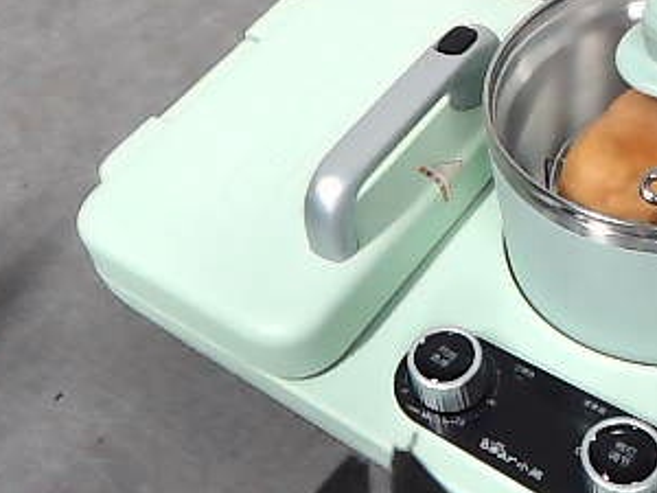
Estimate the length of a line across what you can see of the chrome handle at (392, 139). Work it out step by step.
Physical size ≈ 13.6 cm
Opposite edges: (309, 239), (487, 27)
Apparent size = √((487 - 309)² + (239 - 27)²) = 277 px
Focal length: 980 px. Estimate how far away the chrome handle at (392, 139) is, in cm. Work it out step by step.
Distance = focal length · physical size / apparent size = 980 · 13.6 / 277 = 48.1 cm
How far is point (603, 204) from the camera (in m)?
0.389
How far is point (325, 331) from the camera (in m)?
0.443
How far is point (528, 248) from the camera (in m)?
0.422
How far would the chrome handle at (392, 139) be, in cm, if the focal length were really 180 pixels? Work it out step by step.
Distance = focal length · physical size / apparent size = 180 · 13.6 / 277 = 8.8 cm
